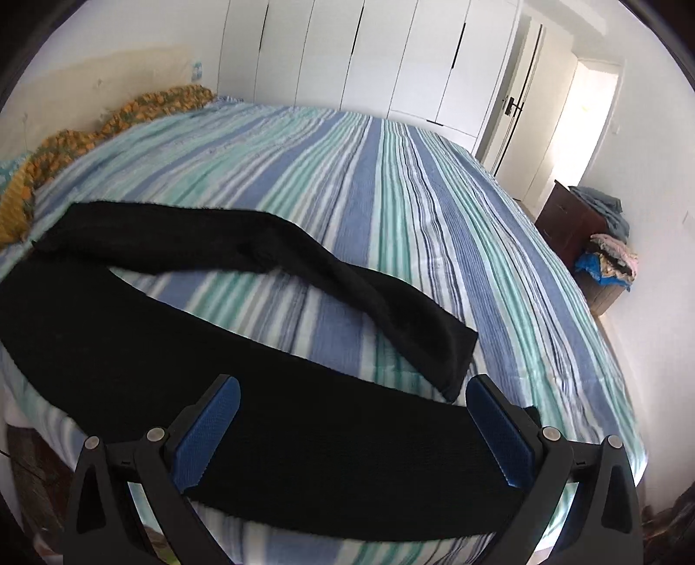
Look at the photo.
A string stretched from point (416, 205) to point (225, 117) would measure 41.6 in.
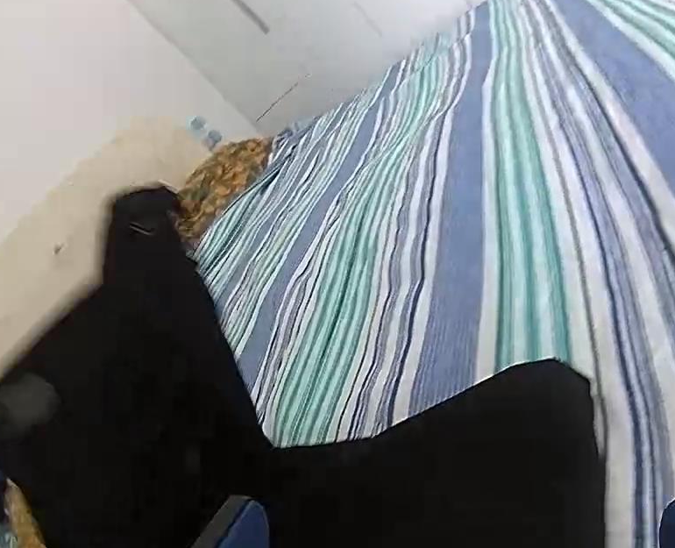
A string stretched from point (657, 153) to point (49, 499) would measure 16.1 in.
